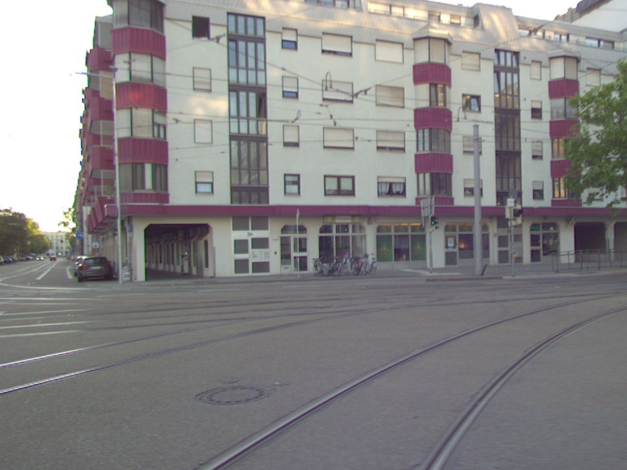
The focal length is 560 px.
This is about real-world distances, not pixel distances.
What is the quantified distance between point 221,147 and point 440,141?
1443 centimetres

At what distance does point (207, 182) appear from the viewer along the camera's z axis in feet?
105

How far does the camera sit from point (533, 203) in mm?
36108

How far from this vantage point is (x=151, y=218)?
3079 centimetres

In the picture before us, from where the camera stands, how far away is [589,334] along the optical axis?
317 inches

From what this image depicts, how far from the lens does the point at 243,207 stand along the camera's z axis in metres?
31.1

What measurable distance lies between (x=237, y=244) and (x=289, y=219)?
3247 millimetres

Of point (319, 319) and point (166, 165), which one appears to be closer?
point (319, 319)

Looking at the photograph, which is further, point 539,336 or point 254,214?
point 254,214

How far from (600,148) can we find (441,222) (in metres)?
12.2

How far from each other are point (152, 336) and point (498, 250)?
99.6ft

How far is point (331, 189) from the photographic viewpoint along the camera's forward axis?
3393 centimetres

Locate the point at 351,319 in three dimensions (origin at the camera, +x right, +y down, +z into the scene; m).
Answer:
(0.78, 1.65, 11.30)

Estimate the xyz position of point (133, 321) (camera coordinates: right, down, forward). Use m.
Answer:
(-3.77, 1.80, 12.45)

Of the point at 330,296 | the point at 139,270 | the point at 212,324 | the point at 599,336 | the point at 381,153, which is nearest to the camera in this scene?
the point at 599,336

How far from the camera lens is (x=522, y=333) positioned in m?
8.44

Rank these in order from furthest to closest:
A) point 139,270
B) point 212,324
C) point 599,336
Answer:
point 139,270
point 212,324
point 599,336

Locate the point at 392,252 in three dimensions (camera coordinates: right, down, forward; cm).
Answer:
(494, 104, 3446)

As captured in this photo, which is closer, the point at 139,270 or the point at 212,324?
the point at 212,324

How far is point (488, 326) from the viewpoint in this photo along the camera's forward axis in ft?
31.0

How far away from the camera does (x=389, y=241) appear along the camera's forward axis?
3448 centimetres

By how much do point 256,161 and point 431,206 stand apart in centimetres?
1133

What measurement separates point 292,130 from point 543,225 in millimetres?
20971
